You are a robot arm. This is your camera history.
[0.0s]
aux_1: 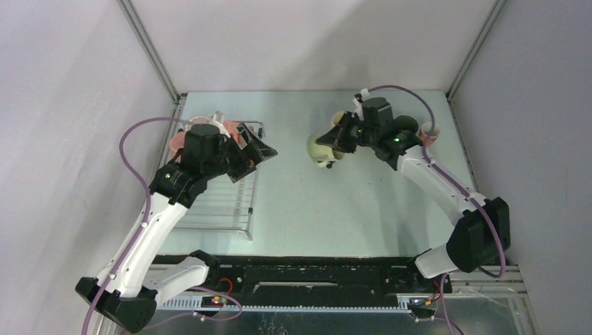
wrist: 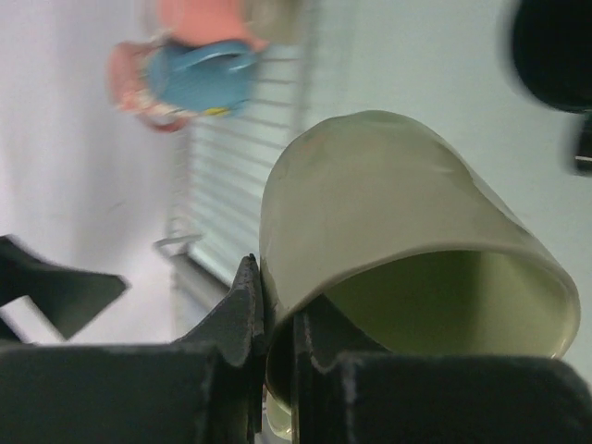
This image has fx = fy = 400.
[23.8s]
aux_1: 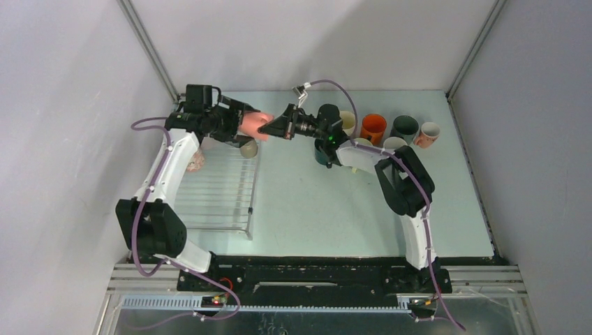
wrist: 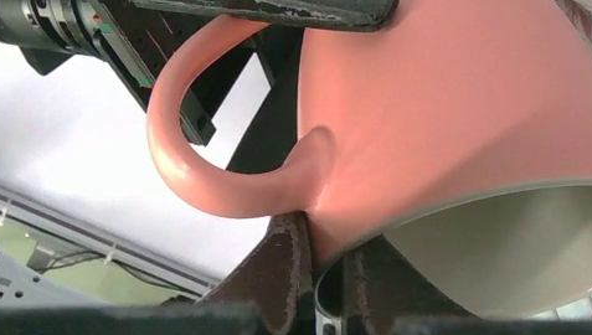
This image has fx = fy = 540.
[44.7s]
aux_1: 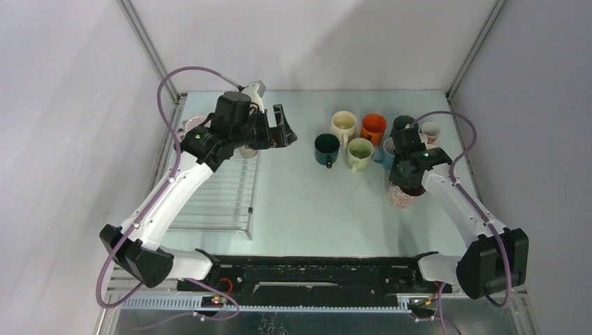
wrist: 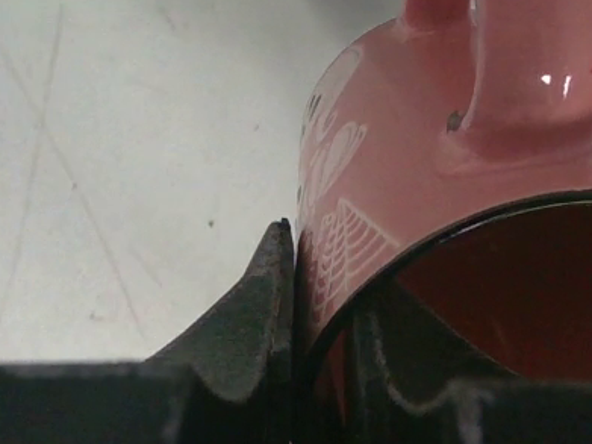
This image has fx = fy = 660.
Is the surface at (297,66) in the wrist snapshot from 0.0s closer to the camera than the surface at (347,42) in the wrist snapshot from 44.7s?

No

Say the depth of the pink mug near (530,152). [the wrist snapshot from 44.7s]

9 centimetres

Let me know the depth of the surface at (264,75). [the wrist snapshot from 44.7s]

25 centimetres

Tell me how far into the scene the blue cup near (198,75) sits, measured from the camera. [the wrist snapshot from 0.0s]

44 centimetres

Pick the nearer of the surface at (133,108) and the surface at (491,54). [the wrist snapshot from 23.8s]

The surface at (491,54)

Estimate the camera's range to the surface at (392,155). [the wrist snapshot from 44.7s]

11 centimetres

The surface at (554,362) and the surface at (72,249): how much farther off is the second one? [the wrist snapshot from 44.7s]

16 centimetres

